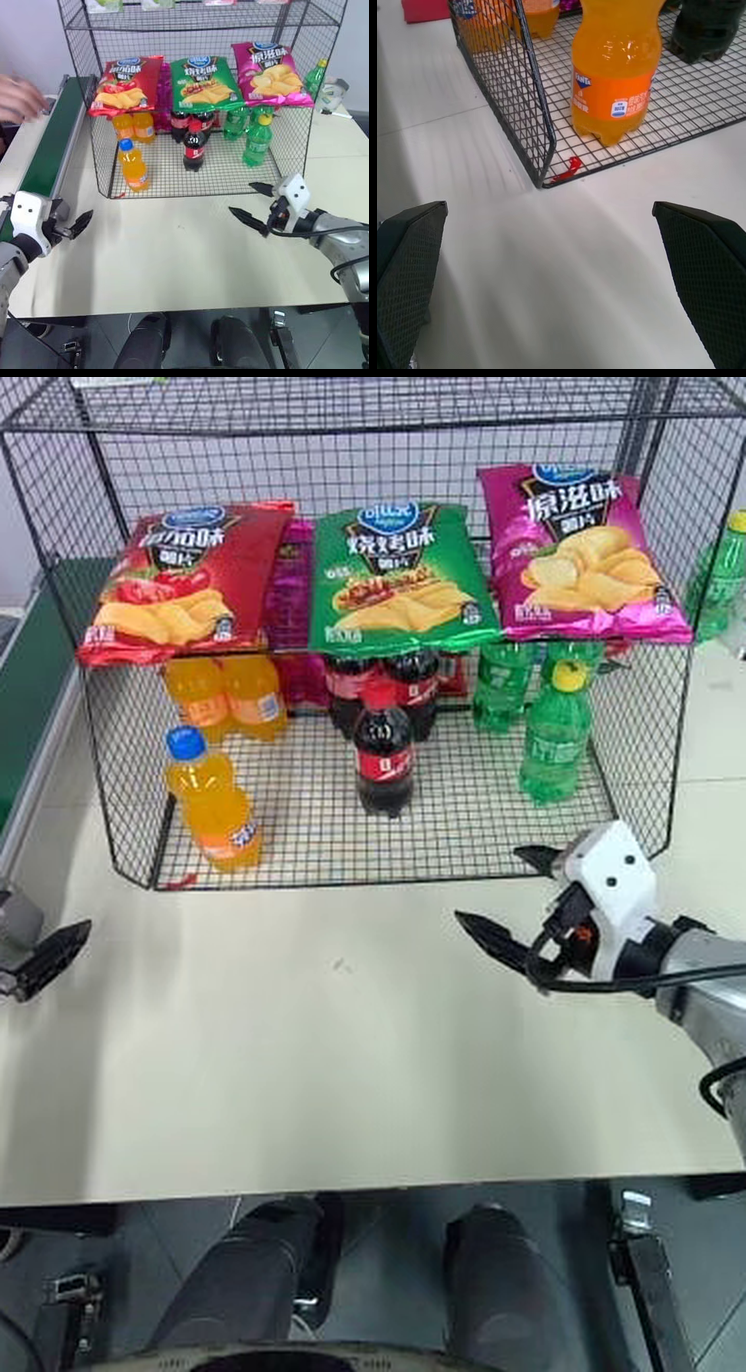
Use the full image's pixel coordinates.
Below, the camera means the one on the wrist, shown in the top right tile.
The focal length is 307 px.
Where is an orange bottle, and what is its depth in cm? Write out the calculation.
Location: (614, 69)
Opposite edges: (572, 70), (654, 74)
Apparent span = √((654 − 572)² + (74 − 70)²) = 82 px
True span ≈ 5.6 cm
Distance from the camera = focal length × true span / apparent span = 307 × 5.6 / 82 = 21.0 cm
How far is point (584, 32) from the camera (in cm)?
20.2
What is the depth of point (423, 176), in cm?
24.8
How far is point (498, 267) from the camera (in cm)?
19.4
